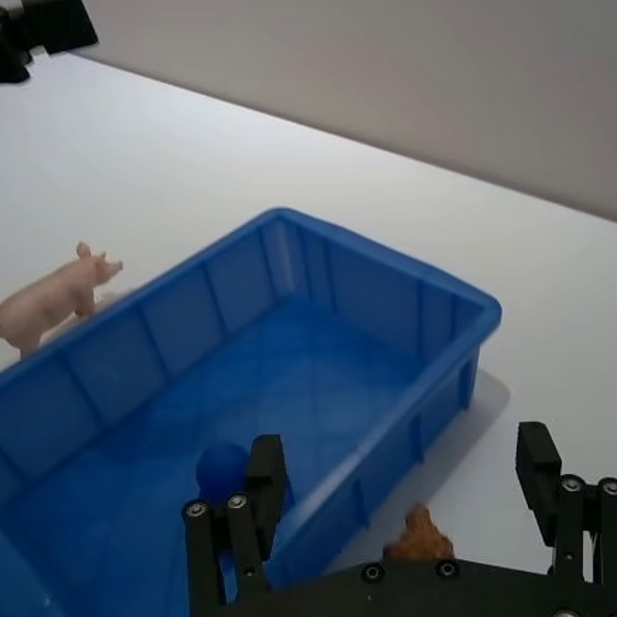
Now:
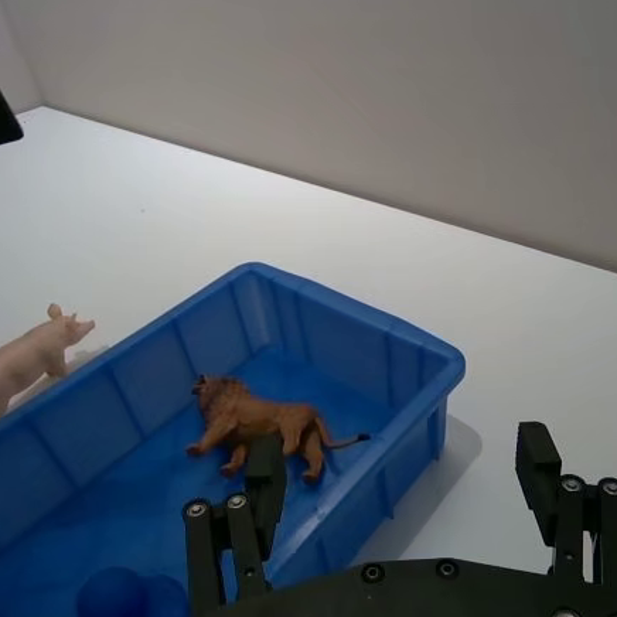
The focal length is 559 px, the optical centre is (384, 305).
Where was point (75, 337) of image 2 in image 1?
[104, 277]
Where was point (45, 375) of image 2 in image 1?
[74, 314]
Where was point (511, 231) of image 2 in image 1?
[542, 188]
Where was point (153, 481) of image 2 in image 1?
[181, 422]
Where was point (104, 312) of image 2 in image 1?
[133, 255]
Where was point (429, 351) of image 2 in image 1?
[463, 299]
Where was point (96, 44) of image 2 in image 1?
out of view
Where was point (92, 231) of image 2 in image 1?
[114, 177]
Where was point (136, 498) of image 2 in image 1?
[164, 438]
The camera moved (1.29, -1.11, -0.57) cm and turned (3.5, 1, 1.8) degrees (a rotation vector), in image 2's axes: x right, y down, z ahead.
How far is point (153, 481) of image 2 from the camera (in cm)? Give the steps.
In image 1: (181, 422)
Lens distortion: small
With the camera's turn undone = (181, 422) rotated by (-3.5, -1, -1.8) degrees = (171, 466)
Parallax in x = 171 − 153 = 18 px
Pixels from centre = 171 − 384 = -213 px
Depth = (focal length × move right − pixels from centre × move ahead) / parallax = (559 × 1.29 − (-213) × (-0.57)) / 18 = (721.11 − 121.41) / 18 = 599.7 / 18 = 33.3 cm
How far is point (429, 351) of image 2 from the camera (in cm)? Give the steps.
In image 1: (463, 299)
Lens distortion: small
With the camera's turn undone = (463, 299) rotated by (-3.5, -1, -1.8) degrees = (453, 331)
Parallax in x = 453 − 429 = 24 px
Pixels from centre = 453 − 384 = 69 px
Depth = (focal length × move right − pixels from centre × move ahead) / parallax = (559 × 1.29 − 69 × (-0.57)) / 24 = (721.11 − (-39.33)) / 24 = 760.44 / 24 = 31.7 cm
